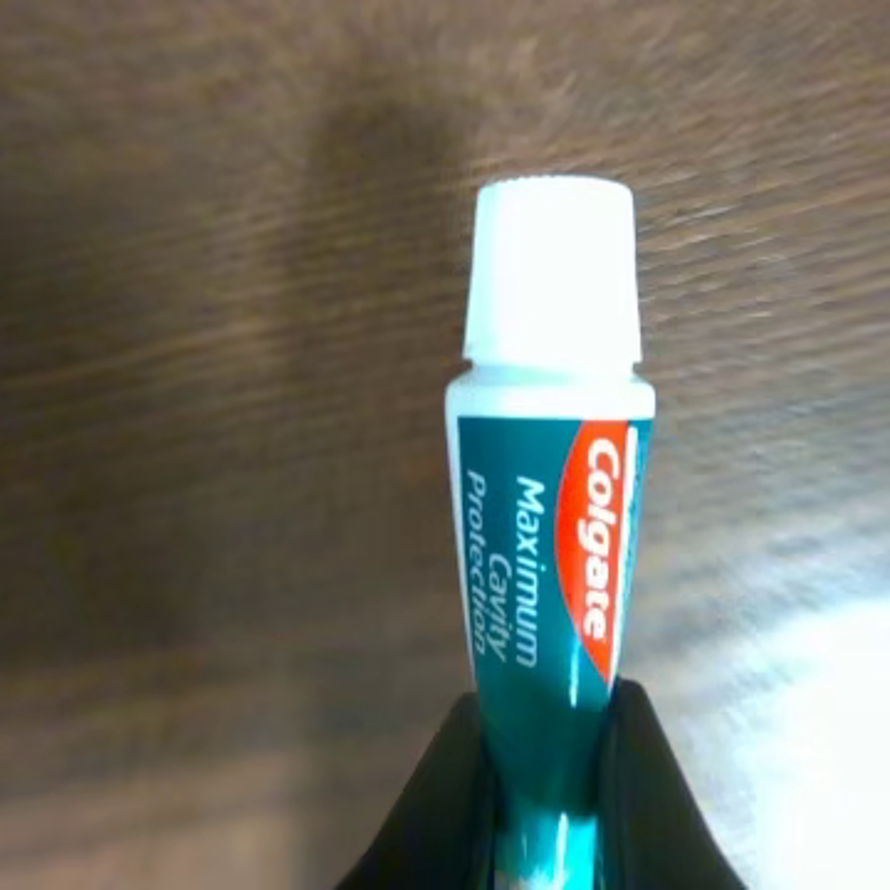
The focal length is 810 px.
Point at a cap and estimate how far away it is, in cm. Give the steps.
Position in the image: (555, 305)
Opposite edges: (552, 176), (552, 367)
Size in the image = 367 − 176 = 191 px
Real size ≈ 1.8 cm
Depth = focal length × real size / size in the image = 810 × 1.8 / 191 = 7.6 cm
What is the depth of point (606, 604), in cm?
7.4
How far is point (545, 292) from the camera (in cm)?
7.2
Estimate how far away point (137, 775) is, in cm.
11.4
